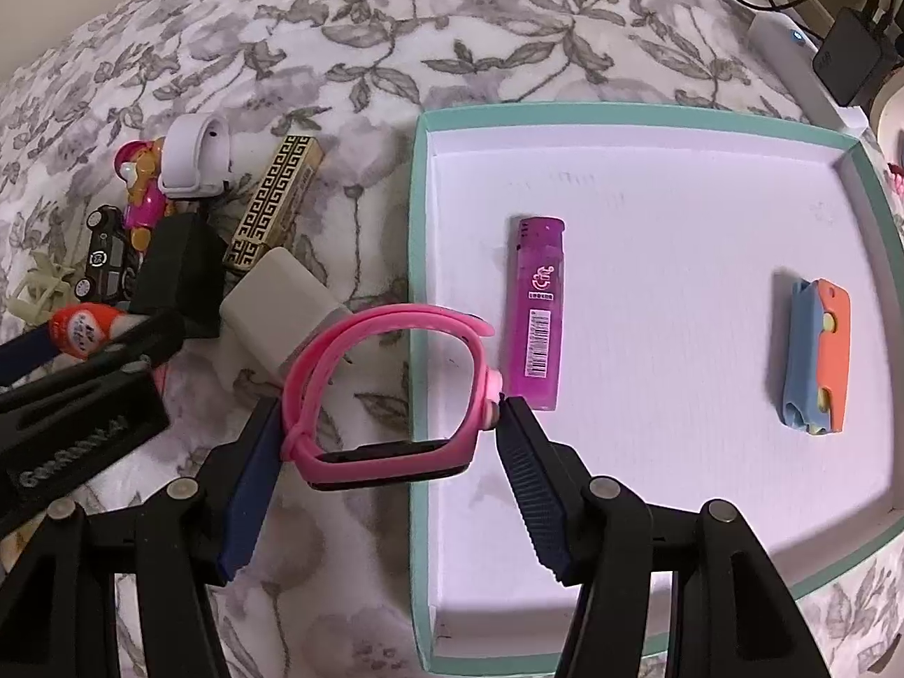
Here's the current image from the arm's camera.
- To get the tray at 695,217 over to the pink watch at 376,463, would it have to go right or left in the image?
- left
- Is the pink watch at 376,463 broader than 110 millimetres?
- no
- As seen in the frame, should the pink watch at 376,463 be carried up or down to reach the tray at 695,217?
- up
- Destination is the pink watch at 376,463. Moving the tray at 695,217 there: closer to the camera or farther from the camera?
- closer
